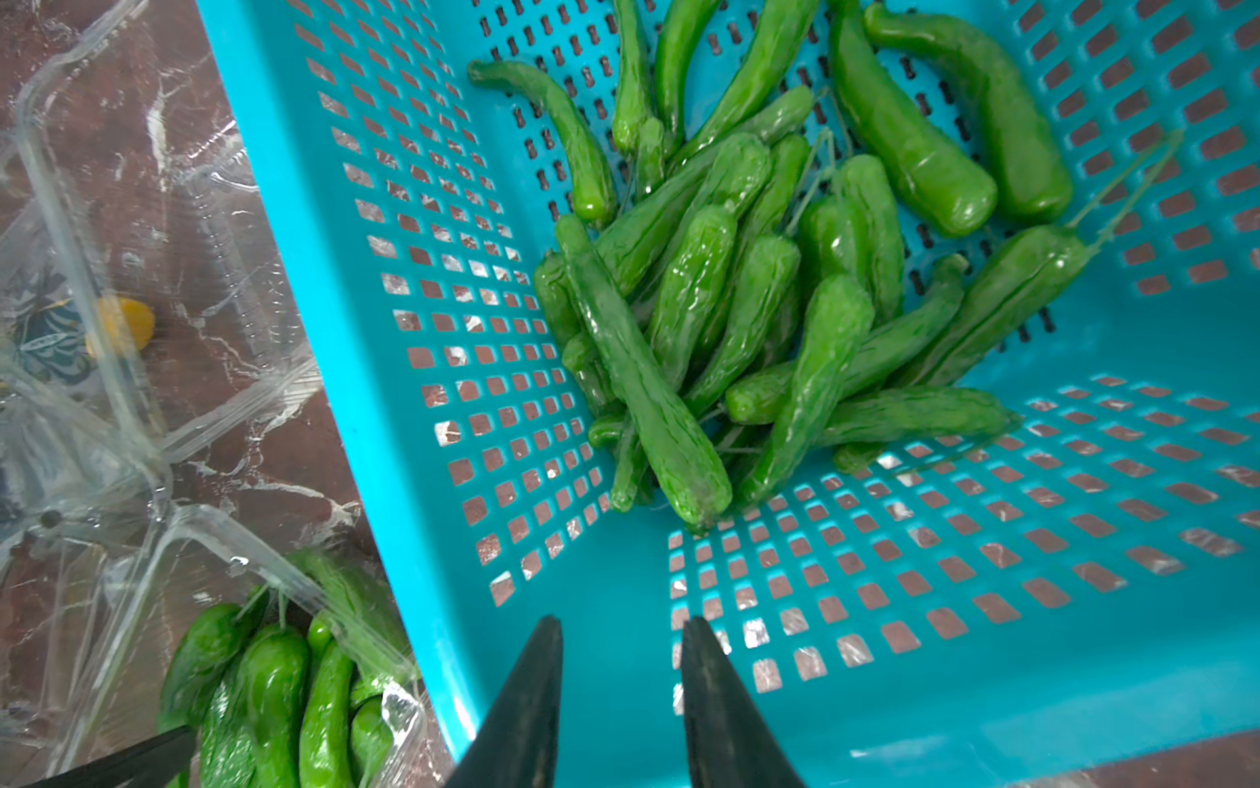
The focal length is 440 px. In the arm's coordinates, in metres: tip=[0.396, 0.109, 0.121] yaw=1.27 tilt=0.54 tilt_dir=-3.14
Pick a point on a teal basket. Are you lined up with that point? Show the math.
Teal basket: at (382, 286)
Where the gripper would land: (659, 532)
Gap right in the image ≈ -0.070 m
Gap up in the image ≈ 0.077 m
Image right, in the arm's axes = (cos(yaw), sin(yaw)) = (cos(1.27), sin(1.27)) = (0.296, 0.955)
Image up, in the arm's axes = (-sin(yaw), cos(yaw)) = (-0.955, 0.296)
Move = gap right * image right + gap up * image up = -0.070 * (0.296, 0.955) + 0.077 * (-0.955, 0.296) = (-0.094, -0.044) m
Goal = tip + move = (0.396, 0.109) + (-0.094, -0.044) = (0.302, 0.065) m
Length of the move = sqrt((-0.094)^2 + (-0.044)^2) = 0.104 m
Lined up (within 0.02 m)? 0.104 >= 0.02, so no
